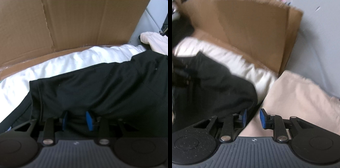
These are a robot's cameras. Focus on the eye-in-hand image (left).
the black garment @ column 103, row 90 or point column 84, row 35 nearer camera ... the black garment @ column 103, row 90
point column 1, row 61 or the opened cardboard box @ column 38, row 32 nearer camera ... the opened cardboard box @ column 38, row 32
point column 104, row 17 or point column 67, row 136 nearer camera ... point column 67, row 136
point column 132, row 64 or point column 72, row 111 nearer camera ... point column 72, row 111
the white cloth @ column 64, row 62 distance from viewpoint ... 7.3 in
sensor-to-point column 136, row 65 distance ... 6.5 in
